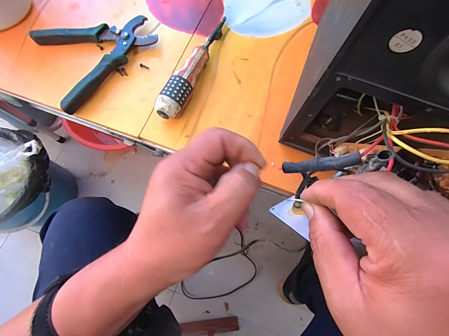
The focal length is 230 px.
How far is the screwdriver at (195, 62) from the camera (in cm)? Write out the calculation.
Edges: (226, 17), (160, 116)
Physical span across the view ≈ 16.0 cm
Span in the image = √((226 - 160)² + (116 - 17)²) = 119 px
Distance from the camera = focal length × physical span / span in the image = 230 × 16.0 / 119 = 30.9 cm
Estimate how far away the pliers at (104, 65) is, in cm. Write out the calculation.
Edges: (29, 32), (157, 40)
Physical span across the view ≈ 18.1 cm
Span in the image = √((157 - 29)² + (40 - 32)²) = 128 px
Distance from the camera = focal length × physical span / span in the image = 230 × 18.1 / 128 = 32.5 cm
